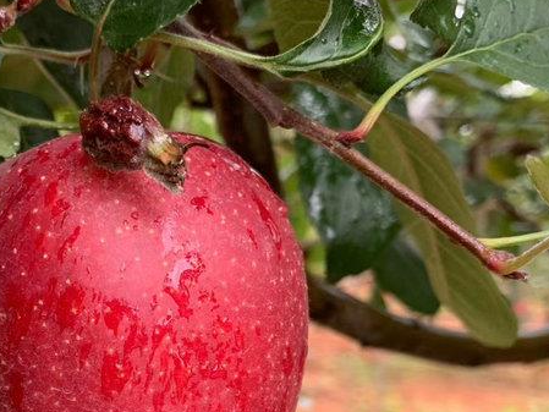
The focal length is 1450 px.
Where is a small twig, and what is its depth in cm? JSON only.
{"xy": [346, 153], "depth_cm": 30.6}
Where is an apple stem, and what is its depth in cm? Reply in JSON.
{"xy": [132, 141], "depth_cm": 29.8}
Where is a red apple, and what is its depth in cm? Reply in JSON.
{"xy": [125, 347], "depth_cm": 31.0}
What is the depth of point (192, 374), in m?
0.32
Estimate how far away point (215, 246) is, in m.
0.31
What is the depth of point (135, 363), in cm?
31.1
